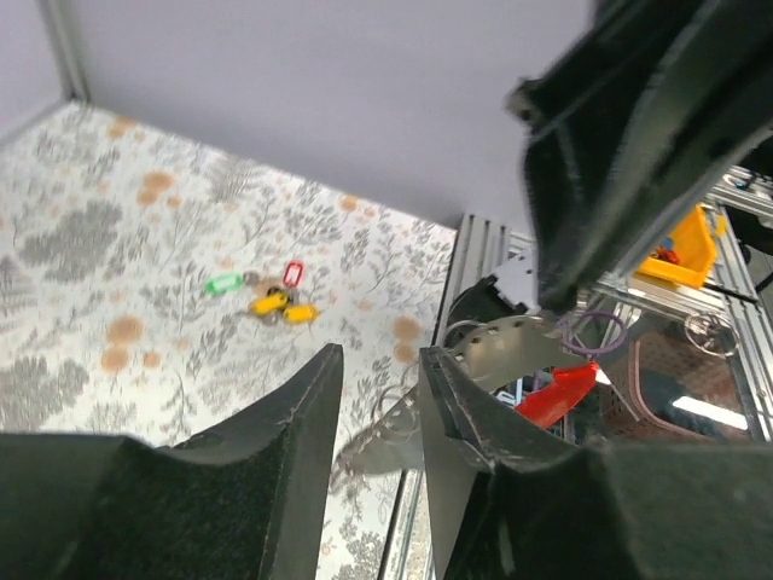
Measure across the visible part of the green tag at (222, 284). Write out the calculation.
Real size ~ 5.1 cm
Edge pixels: (205, 290), (242, 278)
Size in the image = sqrt((242 - 205)**2 + (290 - 278)**2) = 39 px
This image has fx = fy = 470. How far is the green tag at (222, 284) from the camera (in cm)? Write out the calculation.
Depth = focal length * real size / size in the image = 470 * 5.1 / 39 = 61.5 cm
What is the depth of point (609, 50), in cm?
17.5
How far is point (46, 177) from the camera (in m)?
0.686
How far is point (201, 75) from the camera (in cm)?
77.3
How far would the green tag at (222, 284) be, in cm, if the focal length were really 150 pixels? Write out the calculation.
Depth = focal length * real size / size in the image = 150 * 5.1 / 39 = 19.6 cm
